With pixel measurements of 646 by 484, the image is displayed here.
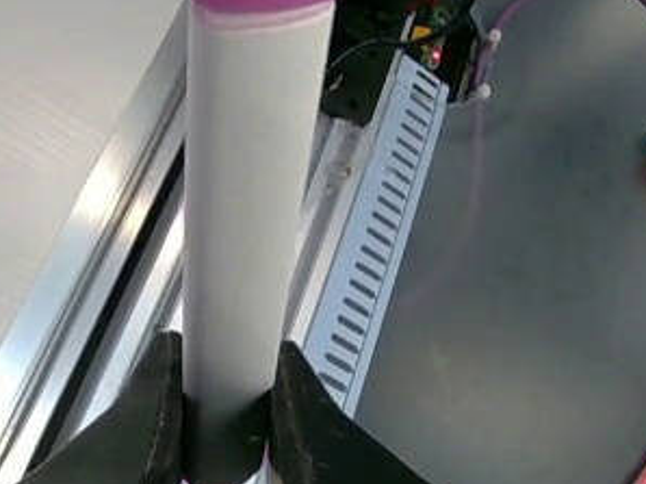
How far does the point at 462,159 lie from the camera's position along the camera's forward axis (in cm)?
53.4

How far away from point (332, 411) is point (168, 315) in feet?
0.980

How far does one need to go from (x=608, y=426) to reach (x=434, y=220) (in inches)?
6.75

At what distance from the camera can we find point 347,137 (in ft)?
1.587

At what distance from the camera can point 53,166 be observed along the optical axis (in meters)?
0.379

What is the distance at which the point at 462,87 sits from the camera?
0.554 metres

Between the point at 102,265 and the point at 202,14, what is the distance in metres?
0.309

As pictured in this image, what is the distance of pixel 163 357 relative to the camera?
0.412 feet

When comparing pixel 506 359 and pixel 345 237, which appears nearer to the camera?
pixel 345 237

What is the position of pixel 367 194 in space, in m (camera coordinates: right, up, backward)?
(0.024, 0.027, -0.481)

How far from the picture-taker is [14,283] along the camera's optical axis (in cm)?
35.3

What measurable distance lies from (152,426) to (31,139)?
1.010ft

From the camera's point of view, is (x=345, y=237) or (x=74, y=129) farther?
(x=345, y=237)

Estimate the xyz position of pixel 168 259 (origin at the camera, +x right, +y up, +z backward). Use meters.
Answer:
(-0.075, -0.008, -0.401)

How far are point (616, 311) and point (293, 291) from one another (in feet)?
0.828

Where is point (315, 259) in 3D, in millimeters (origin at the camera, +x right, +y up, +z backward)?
(-5, -9, -448)

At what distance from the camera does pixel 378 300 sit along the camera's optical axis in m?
0.464

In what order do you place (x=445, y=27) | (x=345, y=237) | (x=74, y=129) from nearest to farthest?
(x=74, y=129) < (x=345, y=237) < (x=445, y=27)

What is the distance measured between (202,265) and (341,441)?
0.028 m

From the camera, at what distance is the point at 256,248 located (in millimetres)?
103

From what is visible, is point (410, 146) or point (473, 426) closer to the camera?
point (473, 426)

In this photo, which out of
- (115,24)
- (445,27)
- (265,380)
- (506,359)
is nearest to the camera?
(265,380)

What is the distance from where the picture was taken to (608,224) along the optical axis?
597mm
